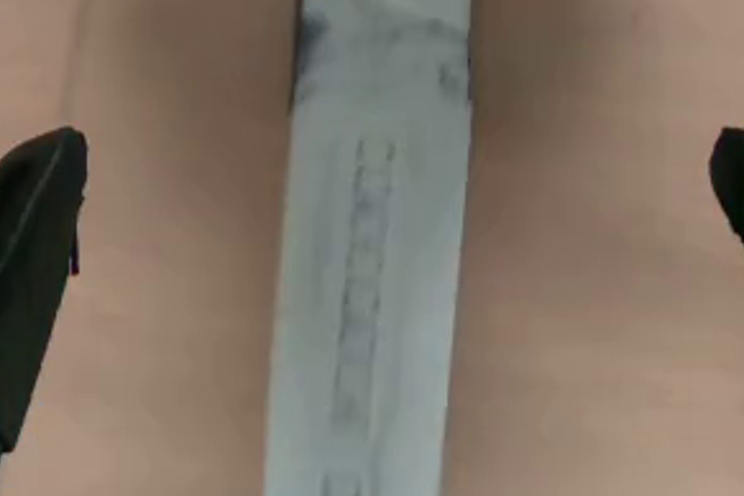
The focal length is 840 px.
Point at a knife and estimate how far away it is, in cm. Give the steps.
Position in the image: (384, 223)
Edge pixels: (291, 151), (466, 168)
Size in pixels = sqrt((466 - 291)**2 + (168 - 151)**2) = 176 px
True size ~ 4.2 cm
Depth = focal length * true size / size in pixels = 840 * 4.2 / 176 = 20.0 cm
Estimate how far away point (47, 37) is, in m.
0.216
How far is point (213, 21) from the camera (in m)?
0.216
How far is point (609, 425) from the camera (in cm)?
19.9
